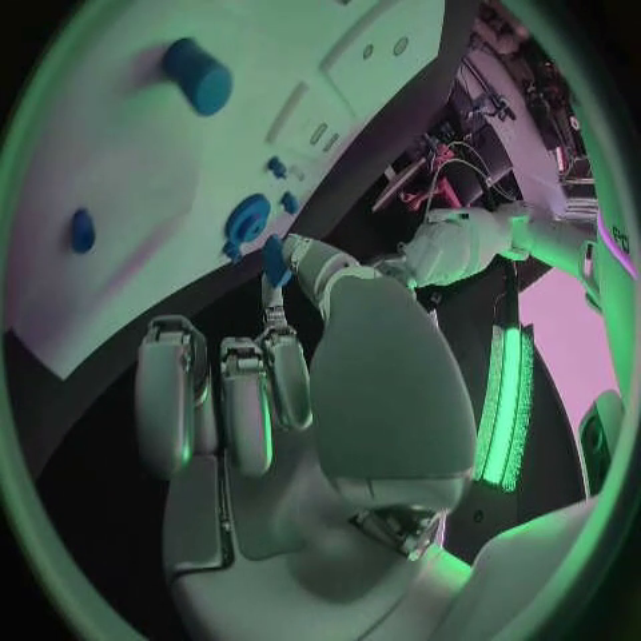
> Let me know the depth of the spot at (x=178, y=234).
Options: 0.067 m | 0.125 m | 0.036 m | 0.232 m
0.125 m
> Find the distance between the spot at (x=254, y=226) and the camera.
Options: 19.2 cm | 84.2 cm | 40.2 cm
19.2 cm
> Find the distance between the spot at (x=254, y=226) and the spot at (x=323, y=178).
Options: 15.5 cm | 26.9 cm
15.5 cm
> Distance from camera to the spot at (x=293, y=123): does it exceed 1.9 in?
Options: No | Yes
Yes
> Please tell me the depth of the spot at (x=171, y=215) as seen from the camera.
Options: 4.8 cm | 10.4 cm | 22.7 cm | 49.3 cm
10.4 cm
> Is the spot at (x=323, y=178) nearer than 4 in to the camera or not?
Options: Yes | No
No
